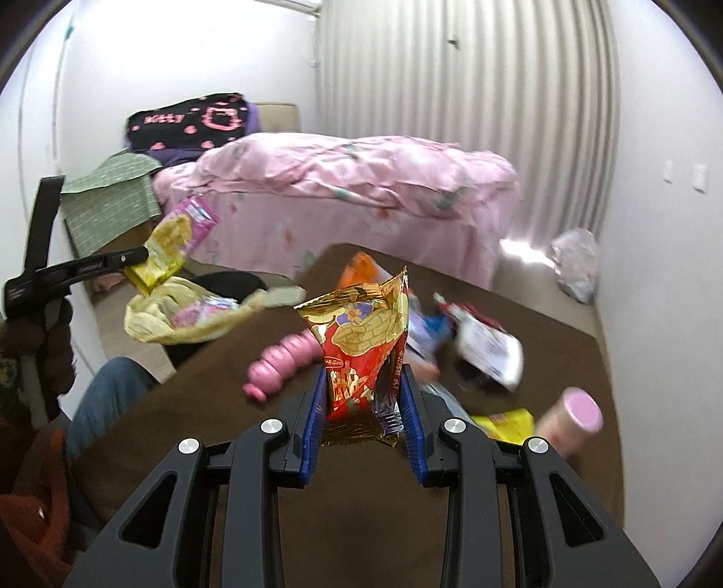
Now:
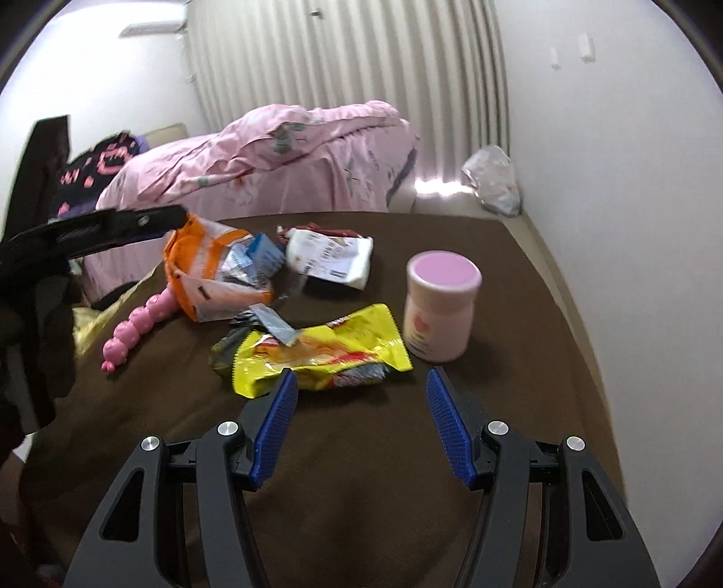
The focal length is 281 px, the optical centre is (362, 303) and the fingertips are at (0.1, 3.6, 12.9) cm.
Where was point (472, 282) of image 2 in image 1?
[596, 424]
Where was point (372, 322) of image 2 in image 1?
[520, 425]
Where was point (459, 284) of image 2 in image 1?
[590, 425]
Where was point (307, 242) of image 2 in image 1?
[476, 333]
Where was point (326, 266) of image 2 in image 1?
[488, 361]
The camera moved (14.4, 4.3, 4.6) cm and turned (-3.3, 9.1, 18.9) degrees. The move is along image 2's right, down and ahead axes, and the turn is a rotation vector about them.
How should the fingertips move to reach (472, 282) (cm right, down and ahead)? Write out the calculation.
Same point in image 1: (596, 424)
Lens distortion: too large to triangulate
Estimated depth: about 16.9 cm
Right of the camera: about 7.0 cm
Down from the camera: about -1.4 cm
Offset = (right, down, depth) - fingertips = (7.0, -1.4, 16.9) - (0.1, 3.6, 12.9) = (6.9, -5.0, 4.0) cm
If I closed now, would that point be between the fingertips? no
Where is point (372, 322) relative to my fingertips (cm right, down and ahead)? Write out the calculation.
Same point in image 1: (520, 425)
Lens distortion: too large to triangulate
Estimated depth: about 21.9 cm
Right of the camera = (x - centre x) * depth / focal length = (372 - 362) * 21.9 / 281 = 0.8 cm
Down from the camera = (y - centre y) * depth / focal length = (322 - 303) * 21.9 / 281 = 1.5 cm
Offset = (right, down, depth) - fingertips = (0.8, 1.5, 21.9) - (0.1, 3.6, 12.9) = (0.7, -2.1, 9.0) cm
If I closed now, would that point be between the fingertips? no
